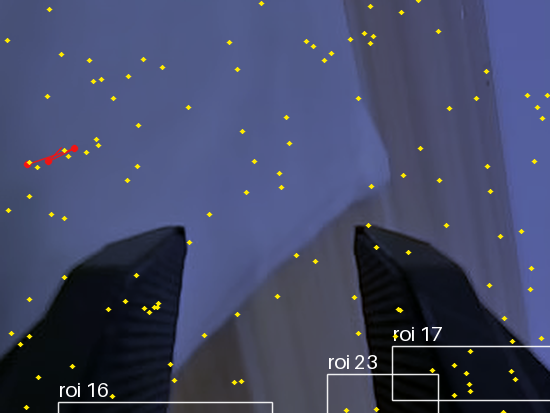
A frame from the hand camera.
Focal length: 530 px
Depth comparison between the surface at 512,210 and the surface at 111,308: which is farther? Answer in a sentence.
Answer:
The farther one is the surface at 512,210.
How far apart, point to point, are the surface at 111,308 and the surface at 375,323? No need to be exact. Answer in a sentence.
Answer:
That's roughly 4 cm.
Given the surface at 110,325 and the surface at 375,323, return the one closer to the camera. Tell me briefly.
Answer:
Should be the surface at 110,325.
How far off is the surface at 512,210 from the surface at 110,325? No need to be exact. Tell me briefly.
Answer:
Best guess: 50 cm.
